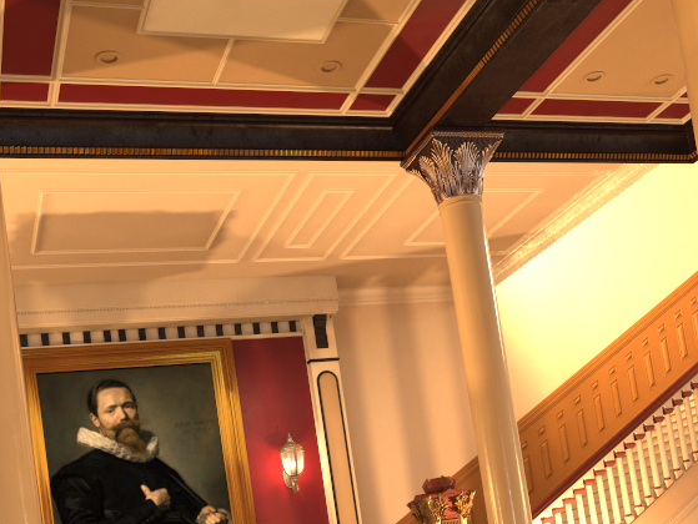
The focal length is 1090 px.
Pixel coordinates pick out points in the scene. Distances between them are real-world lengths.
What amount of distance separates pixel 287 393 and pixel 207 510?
1760 millimetres

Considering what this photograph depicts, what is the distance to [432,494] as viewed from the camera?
9436 mm

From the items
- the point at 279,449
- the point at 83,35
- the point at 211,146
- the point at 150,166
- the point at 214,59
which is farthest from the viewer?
the point at 279,449

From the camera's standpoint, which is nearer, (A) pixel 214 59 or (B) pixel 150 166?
(A) pixel 214 59

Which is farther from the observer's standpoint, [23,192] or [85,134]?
[23,192]

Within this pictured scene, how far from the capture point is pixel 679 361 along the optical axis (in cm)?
1558

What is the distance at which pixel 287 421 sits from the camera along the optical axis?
13.1m

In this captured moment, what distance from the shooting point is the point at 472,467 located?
13951 mm

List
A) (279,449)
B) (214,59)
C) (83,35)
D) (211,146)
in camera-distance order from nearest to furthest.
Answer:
(83,35), (214,59), (211,146), (279,449)

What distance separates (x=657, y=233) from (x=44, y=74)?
413 inches

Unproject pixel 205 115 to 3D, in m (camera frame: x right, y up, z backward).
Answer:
(-1.12, 1.08, -8.92)

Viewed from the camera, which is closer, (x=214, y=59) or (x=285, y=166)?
(x=214, y=59)

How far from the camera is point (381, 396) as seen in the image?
45.6ft

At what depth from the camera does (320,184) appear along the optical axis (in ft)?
35.7

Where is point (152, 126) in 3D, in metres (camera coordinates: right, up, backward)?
(-1.51, 0.99, -8.85)

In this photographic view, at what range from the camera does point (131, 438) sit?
12.4 metres

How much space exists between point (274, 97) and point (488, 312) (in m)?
2.34

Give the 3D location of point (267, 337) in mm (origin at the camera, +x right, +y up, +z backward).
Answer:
(-987, -913, -13410)

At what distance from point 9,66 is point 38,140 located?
2.38ft

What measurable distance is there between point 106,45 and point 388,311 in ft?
23.4

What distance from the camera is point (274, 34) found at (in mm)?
8031

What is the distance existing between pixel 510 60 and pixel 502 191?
3588 millimetres

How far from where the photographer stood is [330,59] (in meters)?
8.46
